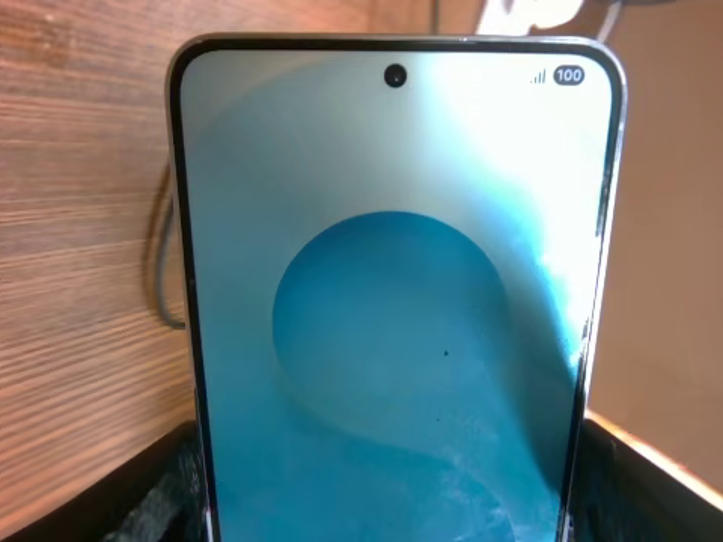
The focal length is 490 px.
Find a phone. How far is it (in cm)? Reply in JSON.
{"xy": [395, 163], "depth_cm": 7.6}
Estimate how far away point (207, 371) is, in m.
0.084
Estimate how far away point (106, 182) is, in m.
0.208
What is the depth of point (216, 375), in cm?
8.5
